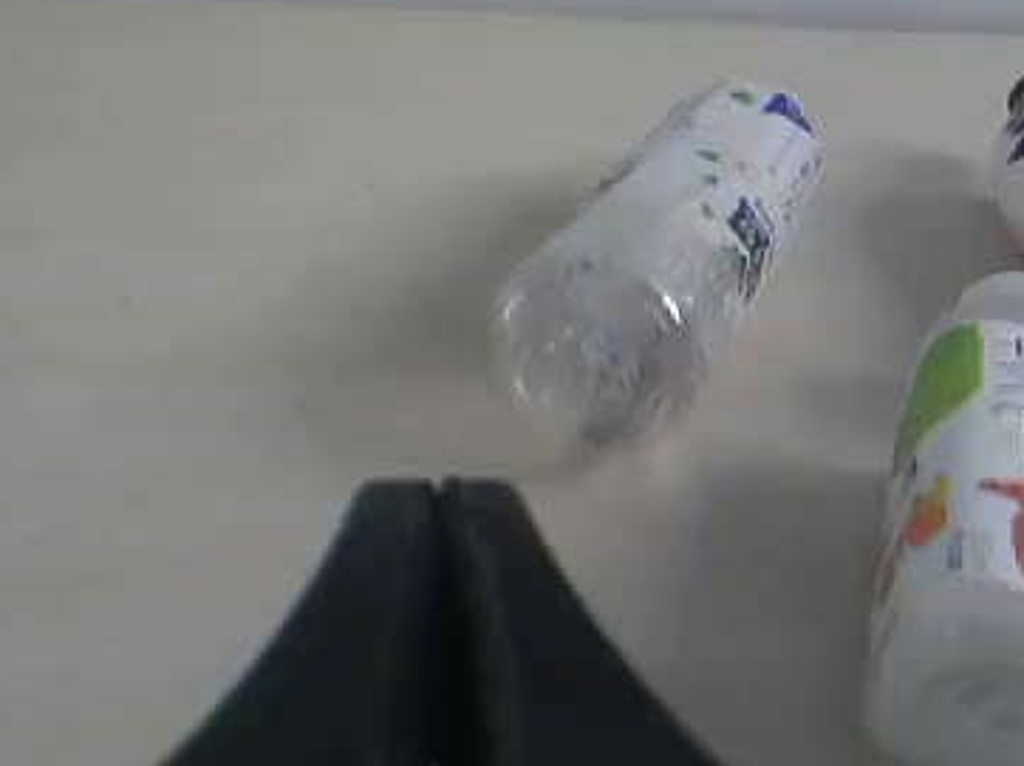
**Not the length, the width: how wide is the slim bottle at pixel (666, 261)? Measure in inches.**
2.3 inches

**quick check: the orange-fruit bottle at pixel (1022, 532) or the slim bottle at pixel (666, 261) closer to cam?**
the orange-fruit bottle

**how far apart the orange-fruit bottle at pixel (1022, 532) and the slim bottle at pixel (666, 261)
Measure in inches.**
4.8 inches

